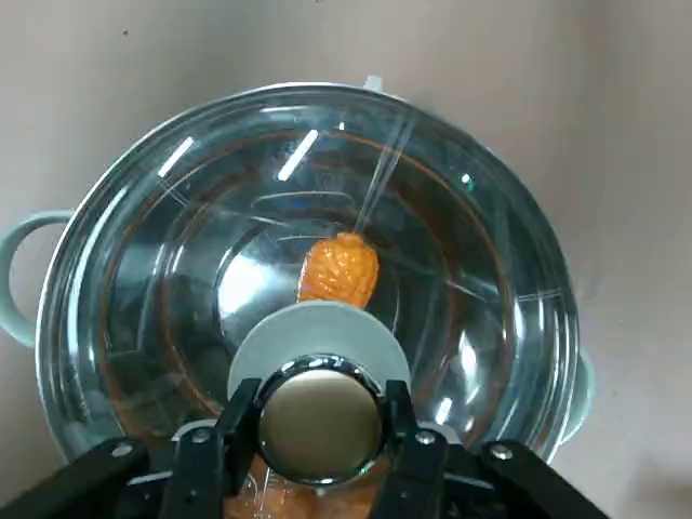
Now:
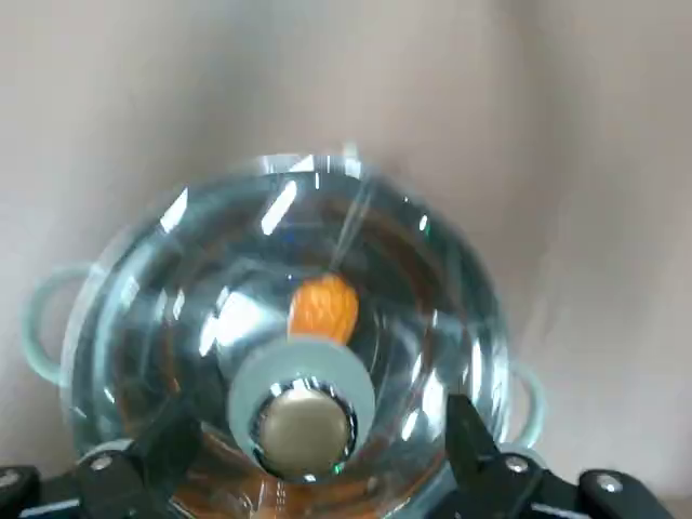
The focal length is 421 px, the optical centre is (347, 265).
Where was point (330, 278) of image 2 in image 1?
[349, 236]
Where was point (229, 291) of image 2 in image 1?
[233, 250]
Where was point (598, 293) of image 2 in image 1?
[646, 262]
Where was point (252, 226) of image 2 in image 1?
[260, 173]
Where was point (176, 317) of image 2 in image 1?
[171, 276]
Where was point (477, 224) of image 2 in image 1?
hidden
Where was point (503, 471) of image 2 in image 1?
on the gripper
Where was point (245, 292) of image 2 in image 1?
[251, 251]
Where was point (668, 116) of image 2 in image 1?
out of view
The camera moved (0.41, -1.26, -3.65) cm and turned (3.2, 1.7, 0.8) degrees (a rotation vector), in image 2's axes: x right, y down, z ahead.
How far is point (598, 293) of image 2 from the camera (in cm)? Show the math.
Same point in image 1: (646, 262)
Lens distortion: small
With the camera's turn undone = (646, 262) rotated by (-3.2, -1.7, -0.8) degrees = (628, 281)
Shift in x = 628 - 598 = 30 px
Pixels from centre = 628 - 347 = 281 px
Depth = (focal length * move right - pixels from centre * move ahead) / shift = (421 * 0.41 - 281 * (-3.65)) / 30 = (172.61 - (-1025.65)) / 30 = 1198.26 / 30 = 39.9 cm
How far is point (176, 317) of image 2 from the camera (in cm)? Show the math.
Same point in image 1: (171, 276)
Lens distortion: small
With the camera's turn undone = (171, 276) rotated by (-3.2, -1.7, -0.8) degrees = (156, 302)
Shift in x = 156 - 176 = -20 px
Pixels from centre = 156 - 347 = -191 px
Depth = (focal length * move right - pixels from centre * move ahead) / shift = (421 * 0.41 - (-191) * (-3.65)) / (-20) = (172.61 - 697.15) / (-20) = -524.54 / (-20) = 26.2 cm
